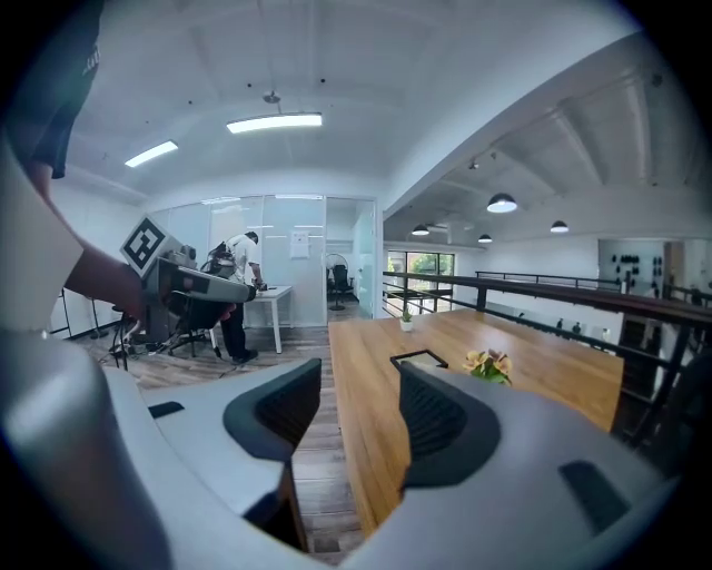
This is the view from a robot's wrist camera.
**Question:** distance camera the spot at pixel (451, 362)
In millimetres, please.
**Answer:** 480 millimetres

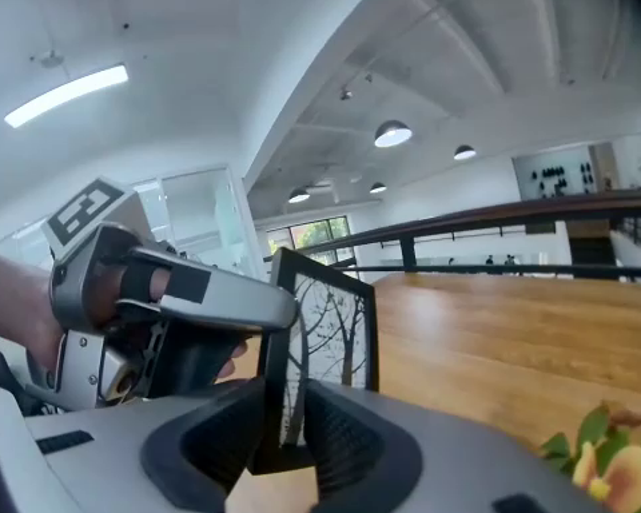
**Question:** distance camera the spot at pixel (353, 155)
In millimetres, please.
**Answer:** 5223 millimetres

